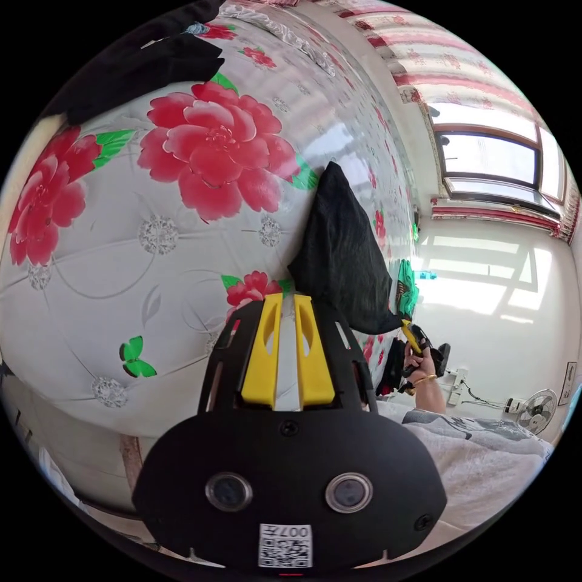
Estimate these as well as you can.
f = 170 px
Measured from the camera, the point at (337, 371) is 7 centimetres away.
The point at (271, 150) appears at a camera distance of 16 centimetres.
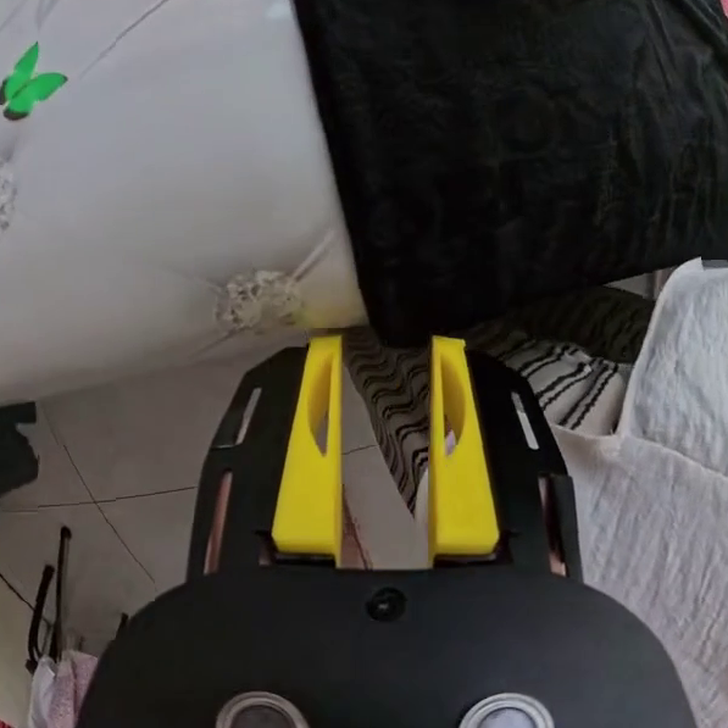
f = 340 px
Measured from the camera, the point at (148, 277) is 9 centimetres away.
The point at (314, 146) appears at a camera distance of 9 centimetres.
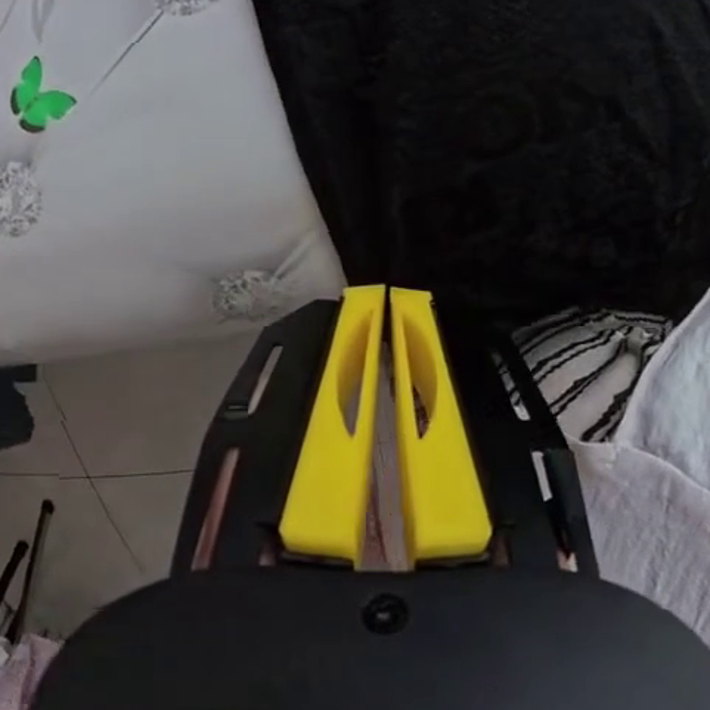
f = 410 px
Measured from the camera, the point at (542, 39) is 12 centimetres away.
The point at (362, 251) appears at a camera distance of 16 centimetres.
